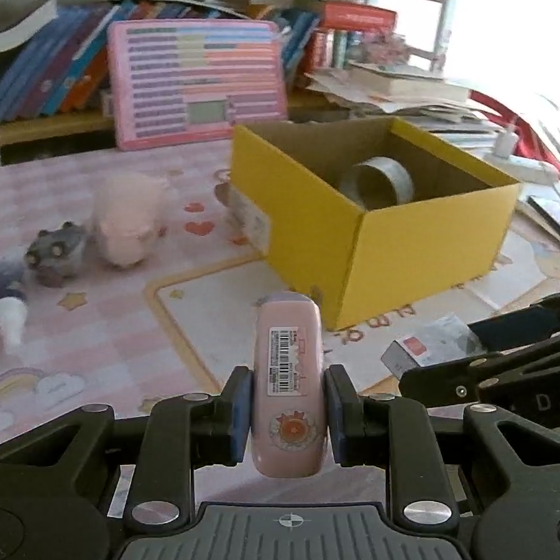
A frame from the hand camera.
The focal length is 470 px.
> The yellow-rimmed cardboard box at 362,263 width in mm? Leave out the unit.
292
> Compute the depth of the small grey plush toy at 55,255 in camera coordinates. Report lengths in mm. Leave out the unit.
378
